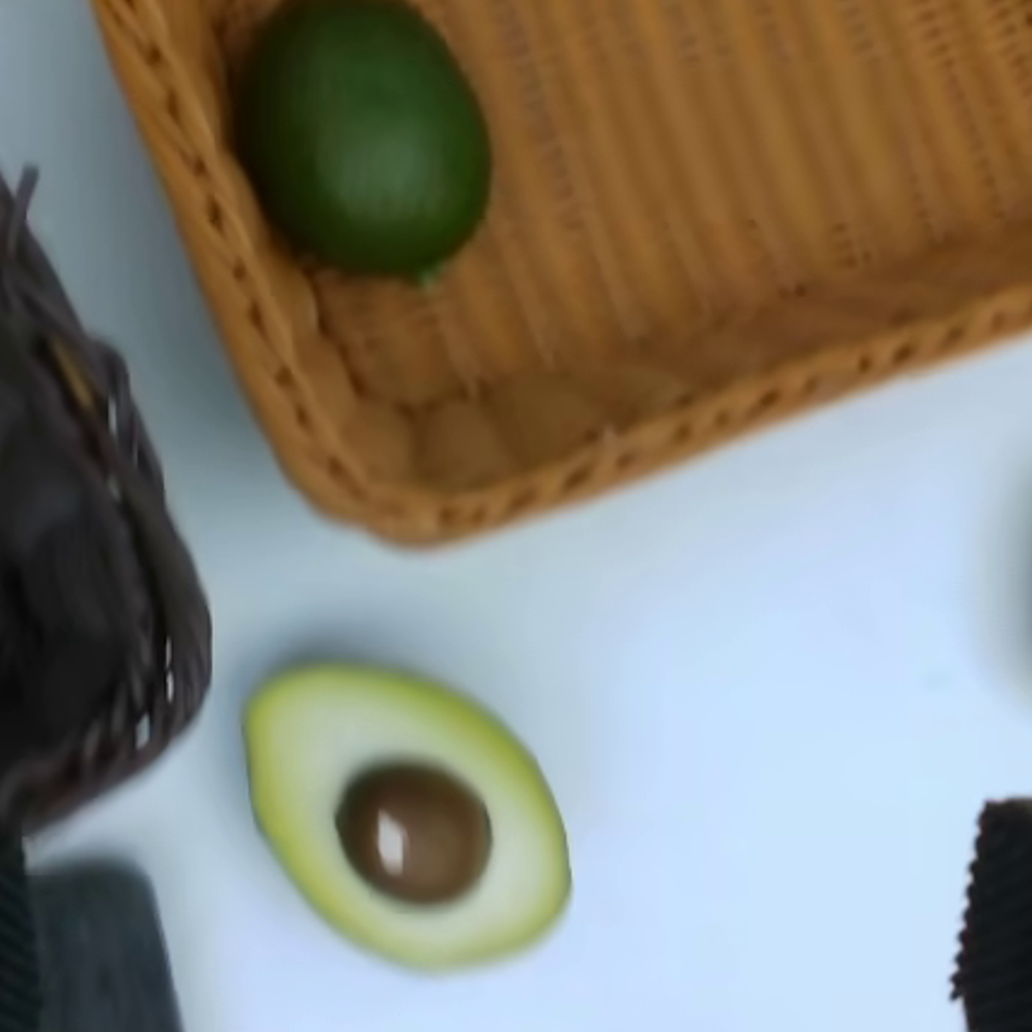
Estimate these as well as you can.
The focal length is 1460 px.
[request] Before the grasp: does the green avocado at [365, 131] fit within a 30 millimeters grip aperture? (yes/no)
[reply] No.
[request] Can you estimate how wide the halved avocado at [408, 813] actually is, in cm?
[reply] Around 6.5 centimeters, I'd say.
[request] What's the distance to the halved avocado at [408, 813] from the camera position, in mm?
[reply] Somewhere near 354 millimeters.
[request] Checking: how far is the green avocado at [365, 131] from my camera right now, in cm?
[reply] The depth is 34.2 centimeters.
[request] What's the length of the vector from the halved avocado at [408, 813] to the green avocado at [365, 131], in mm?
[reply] The distance is about 163 millimeters.
